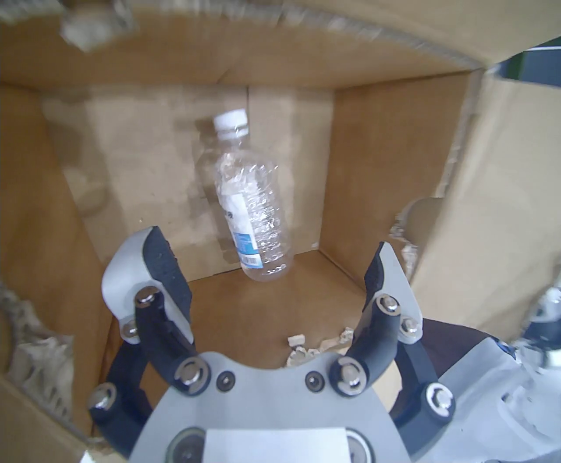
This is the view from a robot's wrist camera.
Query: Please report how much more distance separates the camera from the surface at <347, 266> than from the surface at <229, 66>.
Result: about 14.9 cm
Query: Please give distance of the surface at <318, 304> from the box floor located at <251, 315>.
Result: about 7.8 cm
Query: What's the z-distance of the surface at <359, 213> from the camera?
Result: about 24.9 cm
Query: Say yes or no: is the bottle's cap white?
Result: Yes, it is white
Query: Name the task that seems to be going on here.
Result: Picking something up from a box
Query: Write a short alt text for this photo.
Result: A gripper with two fingers reaches toward a clear plastic bottle inside an open cardboard box.
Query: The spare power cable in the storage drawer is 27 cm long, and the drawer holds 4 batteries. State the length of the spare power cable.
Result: 27 cm
